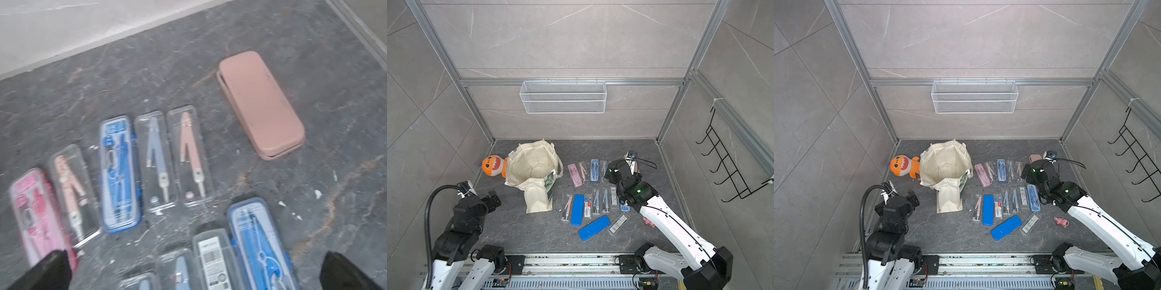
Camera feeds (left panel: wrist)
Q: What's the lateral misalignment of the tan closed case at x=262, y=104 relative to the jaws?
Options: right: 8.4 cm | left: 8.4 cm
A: right: 8.4 cm
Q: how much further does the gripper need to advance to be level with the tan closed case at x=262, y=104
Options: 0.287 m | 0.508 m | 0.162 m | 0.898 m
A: 0.287 m
